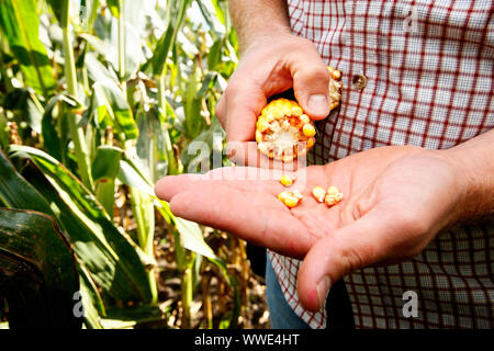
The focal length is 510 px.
the point at x=395, y=117/the corn leaf near x=92, y=230 farther from lens ... The corn leaf near x=92, y=230.
measured depth of the point at x=73, y=204 ... 15.4in.
line length the point at x=350, y=33 to the corn leaf near x=92, y=230 ... 9.7in.
the point at x=350, y=33 camera distance ... 11.9in.
the point at x=309, y=75 camera distance ... 11.9in.
distance the point at x=73, y=204 to the point at x=309, y=75 ... 8.2in.
